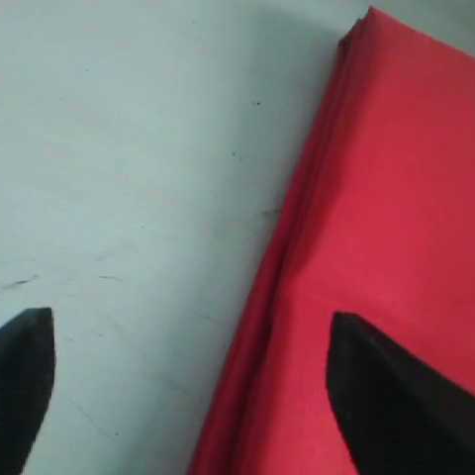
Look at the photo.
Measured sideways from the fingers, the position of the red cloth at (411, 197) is 3.7 inches right.
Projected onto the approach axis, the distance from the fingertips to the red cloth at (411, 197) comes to 4.0 inches.
